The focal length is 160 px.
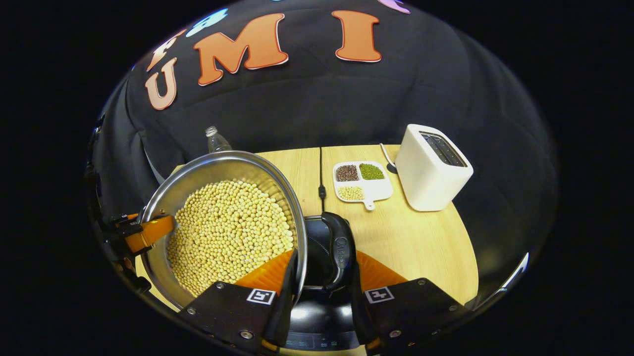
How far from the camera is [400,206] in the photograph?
363mm

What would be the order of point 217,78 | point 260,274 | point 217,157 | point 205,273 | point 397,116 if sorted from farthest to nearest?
point 397,116 > point 217,78 > point 217,157 > point 205,273 > point 260,274

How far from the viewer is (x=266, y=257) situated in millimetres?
153

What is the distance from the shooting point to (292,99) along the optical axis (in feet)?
1.475

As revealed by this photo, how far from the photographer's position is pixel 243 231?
177mm

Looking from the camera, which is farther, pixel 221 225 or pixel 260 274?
pixel 221 225

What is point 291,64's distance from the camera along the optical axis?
1.114ft

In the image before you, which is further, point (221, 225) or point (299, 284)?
point (221, 225)

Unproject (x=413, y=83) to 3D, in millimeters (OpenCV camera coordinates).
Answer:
(344, -402, 382)

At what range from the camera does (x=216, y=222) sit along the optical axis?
181mm

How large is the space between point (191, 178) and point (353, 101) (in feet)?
1.693

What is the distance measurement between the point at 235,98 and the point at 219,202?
1.432 ft

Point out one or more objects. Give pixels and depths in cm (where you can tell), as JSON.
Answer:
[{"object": "black cable", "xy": [321, 173]}, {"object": "black induction cooktop", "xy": [317, 311]}, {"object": "pot", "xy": [218, 165], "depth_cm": 20.0}, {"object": "white toaster", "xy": [431, 168], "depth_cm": 25.6}]

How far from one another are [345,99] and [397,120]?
0.765 feet

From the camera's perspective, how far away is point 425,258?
25.3 centimetres

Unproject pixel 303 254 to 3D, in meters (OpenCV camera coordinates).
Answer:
(-0.012, 0.065, 0.112)

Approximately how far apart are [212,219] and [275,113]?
448mm

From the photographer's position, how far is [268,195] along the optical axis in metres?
0.203
